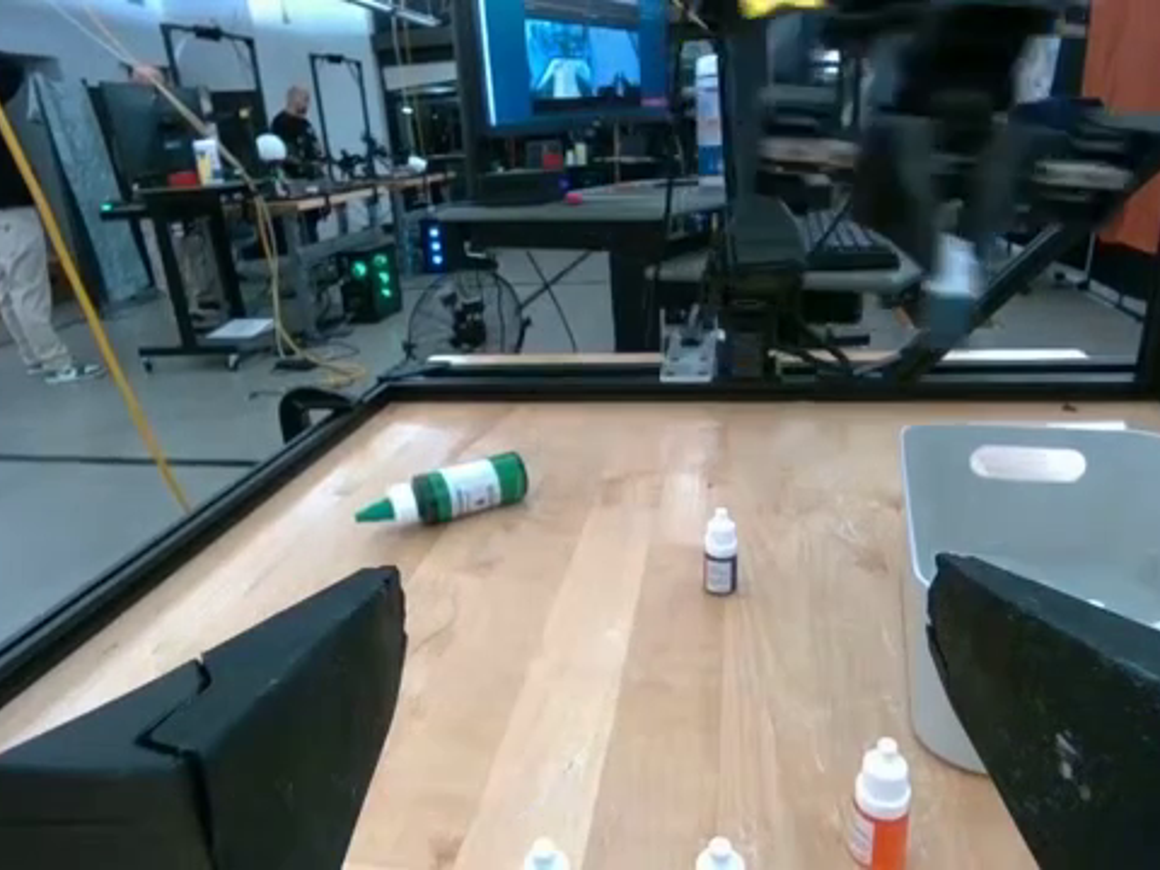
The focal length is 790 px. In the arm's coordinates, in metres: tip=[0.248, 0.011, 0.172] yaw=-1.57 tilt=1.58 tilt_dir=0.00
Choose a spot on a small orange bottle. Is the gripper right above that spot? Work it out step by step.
Small orange bottle: at (880, 805)
Spot straight below the gripper: below the picture
Gap right in the picture: about 0.080 m
Gap up in the picture: about 0.109 m
Picture right, in the arm's axes = (cos(yaw), sin(yaw)) = (cos(-1.57), sin(-1.57)) = (0.001, -1.000)
Picture up, in the arm's axes = (-sin(yaw), cos(yaw)) = (1.000, 0.001)
Move = gap right * picture right + gap up * picture up = 0.080 * (0.001, -1.000) + 0.109 * (1.000, 0.001) = (0.109, -0.080) m
Target = tip + move = (0.248, 0.011) + (0.109, -0.080) = (0.357, -0.069) m
Length of the move = sqrt(0.109^2 + (-0.080)^2) = 0.135 m
Lined up (within 0.02 m)? 0.135 >= 0.02, so no
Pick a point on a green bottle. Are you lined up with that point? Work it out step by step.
Green bottle: at (472, 486)
Spot straight below the gripper: below the picture
Gap right in the picture: about -0.101 m
Gap up in the picture: about 0.405 m
Picture right, in the arm's axes = (cos(yaw), sin(yaw)) = (cos(-1.57), sin(-1.57)) = (0.001, -1.000)
Picture up, in the arm's axes = (-sin(yaw), cos(yaw)) = (1.000, 0.001)
Move = gap right * picture right + gap up * picture up = -0.101 * (0.001, -1.000) + 0.405 * (1.000, 0.001) = (0.405, 0.101) m
Target = tip + move = (0.248, 0.011) + (0.405, 0.101) = (0.653, 0.112) m
Length of the move = sqrt(0.405^2 + 0.101^2) = 0.417 m
Lined up (within 0.02 m)? 0.417 >= 0.02, so no
